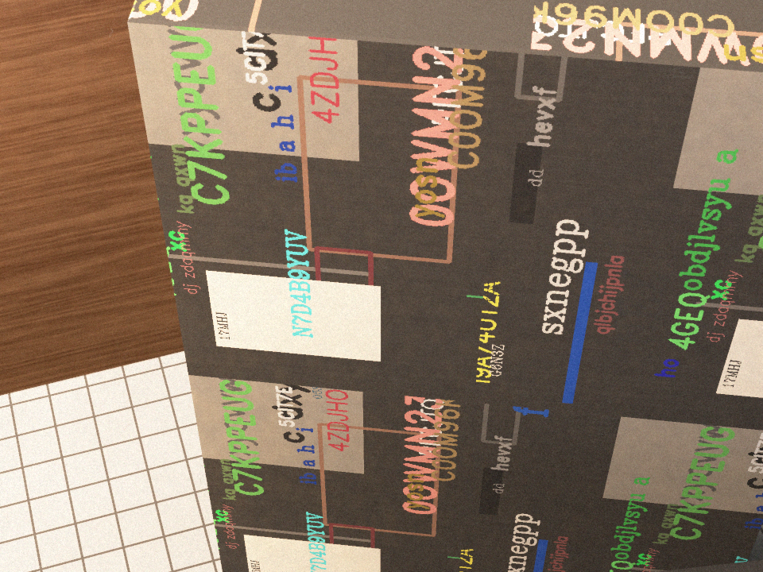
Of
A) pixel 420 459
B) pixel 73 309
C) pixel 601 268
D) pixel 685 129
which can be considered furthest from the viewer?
pixel 73 309

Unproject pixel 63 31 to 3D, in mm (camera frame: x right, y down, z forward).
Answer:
(-152, -122, 697)

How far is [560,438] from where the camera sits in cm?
48.9

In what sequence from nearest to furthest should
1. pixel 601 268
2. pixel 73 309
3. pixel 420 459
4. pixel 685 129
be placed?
pixel 685 129 → pixel 601 268 → pixel 420 459 → pixel 73 309

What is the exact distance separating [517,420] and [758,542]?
0.194 meters

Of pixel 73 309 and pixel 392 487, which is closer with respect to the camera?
pixel 392 487

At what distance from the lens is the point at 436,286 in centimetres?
43.5

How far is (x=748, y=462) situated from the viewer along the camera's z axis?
1.599 feet

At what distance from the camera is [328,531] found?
55.6 centimetres

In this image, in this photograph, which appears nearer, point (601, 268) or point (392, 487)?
point (601, 268)

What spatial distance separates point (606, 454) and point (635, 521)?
4.4cm

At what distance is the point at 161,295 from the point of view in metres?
0.864

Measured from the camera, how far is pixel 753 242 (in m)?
0.404

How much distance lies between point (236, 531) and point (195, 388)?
94 mm

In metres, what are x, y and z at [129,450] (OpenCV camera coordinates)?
(-0.113, 0.074, 0.654)

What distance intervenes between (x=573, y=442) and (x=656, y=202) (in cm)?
12.1

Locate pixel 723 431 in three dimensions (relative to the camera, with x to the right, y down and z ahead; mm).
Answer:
(111, 47, 475)

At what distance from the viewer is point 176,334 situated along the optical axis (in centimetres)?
89.5

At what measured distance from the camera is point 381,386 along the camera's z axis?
18.82 inches

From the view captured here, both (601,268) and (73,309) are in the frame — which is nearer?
(601,268)

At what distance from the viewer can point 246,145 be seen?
1.306 ft

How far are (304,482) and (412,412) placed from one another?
6.4 cm

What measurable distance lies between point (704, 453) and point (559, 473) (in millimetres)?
51
